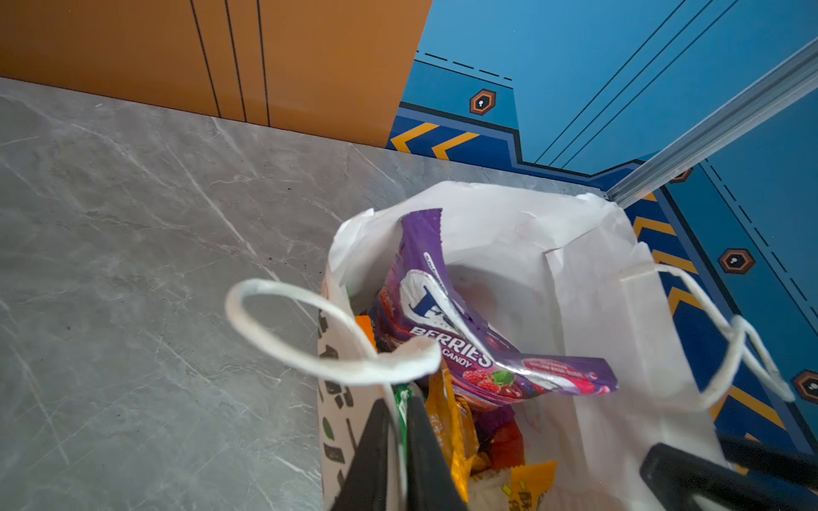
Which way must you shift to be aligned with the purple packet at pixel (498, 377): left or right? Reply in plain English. Measured against the claw, the purple packet at pixel (498, 377) lies right.
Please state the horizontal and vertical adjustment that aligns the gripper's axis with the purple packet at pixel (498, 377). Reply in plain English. The sideways and vertical offset from the gripper's axis to the purple packet at pixel (498, 377) is 2.1 in right and 1.3 in down.
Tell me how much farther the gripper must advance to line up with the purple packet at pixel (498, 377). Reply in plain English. The purple packet at pixel (498, 377) lies ahead of the gripper tips, along the gripper axis, by 1.6 in.
